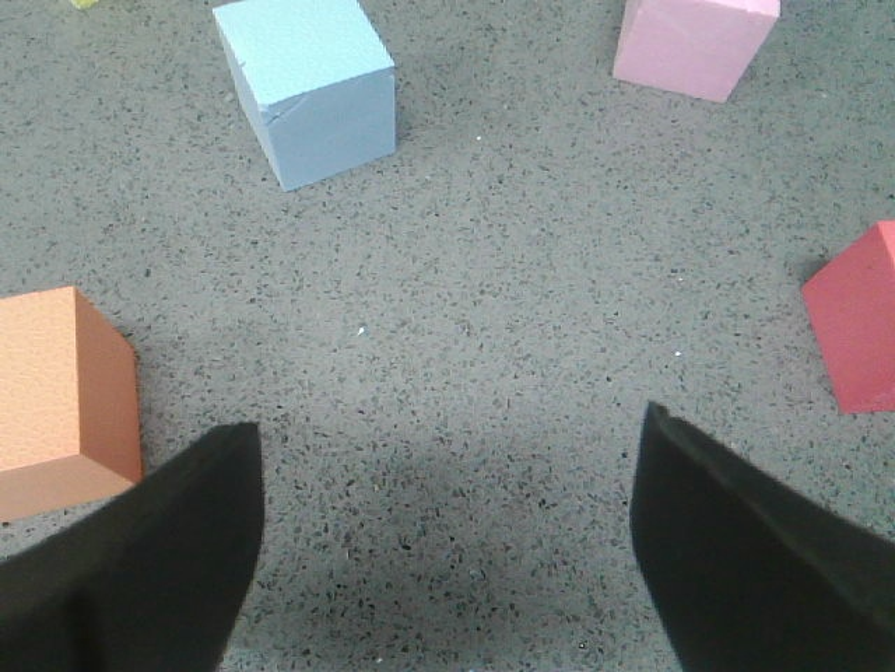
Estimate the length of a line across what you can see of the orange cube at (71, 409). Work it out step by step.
Real size ≈ 8.2 cm
Opposite edges: (71, 287), (71, 504)
Size in pixels = 504 − 287 = 217 px
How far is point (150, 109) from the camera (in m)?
0.348
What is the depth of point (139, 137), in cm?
34.0
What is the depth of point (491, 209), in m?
0.336
